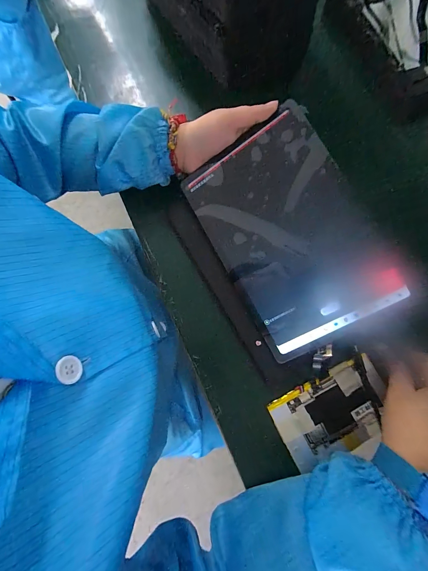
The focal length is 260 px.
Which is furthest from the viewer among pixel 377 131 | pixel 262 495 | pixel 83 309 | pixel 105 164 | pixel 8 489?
pixel 377 131

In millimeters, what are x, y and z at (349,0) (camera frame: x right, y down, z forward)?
(212, -443, 406)

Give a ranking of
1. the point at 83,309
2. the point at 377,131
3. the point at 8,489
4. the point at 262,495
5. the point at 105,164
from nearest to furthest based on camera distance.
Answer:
the point at 8,489
the point at 83,309
the point at 262,495
the point at 105,164
the point at 377,131

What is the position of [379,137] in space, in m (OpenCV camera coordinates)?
(0.239, -0.213, 0.376)

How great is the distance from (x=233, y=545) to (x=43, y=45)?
107.8 centimetres

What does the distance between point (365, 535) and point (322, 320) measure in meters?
0.168

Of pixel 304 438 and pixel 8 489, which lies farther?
pixel 304 438

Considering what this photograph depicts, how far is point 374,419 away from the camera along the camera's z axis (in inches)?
10.99

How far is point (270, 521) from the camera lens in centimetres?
23.3

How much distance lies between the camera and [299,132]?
10.72 inches

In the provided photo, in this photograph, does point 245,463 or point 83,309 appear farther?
point 245,463

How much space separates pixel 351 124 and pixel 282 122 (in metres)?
0.194

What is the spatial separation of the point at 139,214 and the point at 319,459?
34.9cm

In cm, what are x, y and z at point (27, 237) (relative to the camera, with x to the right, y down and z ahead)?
(-14.6, -3.8, 20.5)

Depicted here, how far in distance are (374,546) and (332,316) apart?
0.175 metres

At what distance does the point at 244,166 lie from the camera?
29.3 centimetres

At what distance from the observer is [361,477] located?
21.9 centimetres

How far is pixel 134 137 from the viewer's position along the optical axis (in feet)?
0.929

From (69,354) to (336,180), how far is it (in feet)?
0.942

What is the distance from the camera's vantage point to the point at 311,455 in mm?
274

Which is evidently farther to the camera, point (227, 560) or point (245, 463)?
point (245, 463)

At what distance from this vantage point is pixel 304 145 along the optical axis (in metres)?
0.272

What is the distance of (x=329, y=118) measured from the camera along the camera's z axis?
1.367 feet
